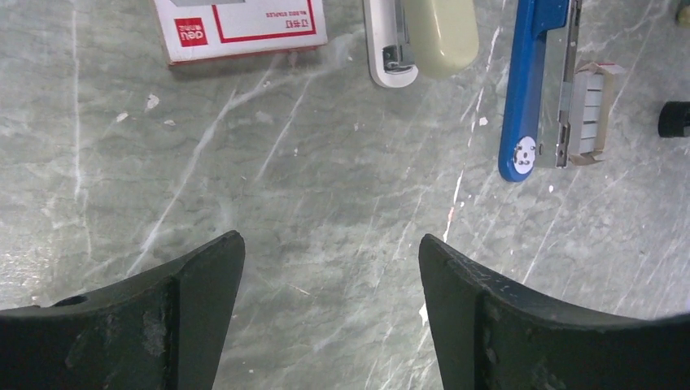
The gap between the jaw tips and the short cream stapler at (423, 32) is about 97 mm.
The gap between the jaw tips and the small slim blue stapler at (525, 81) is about 193 mm.
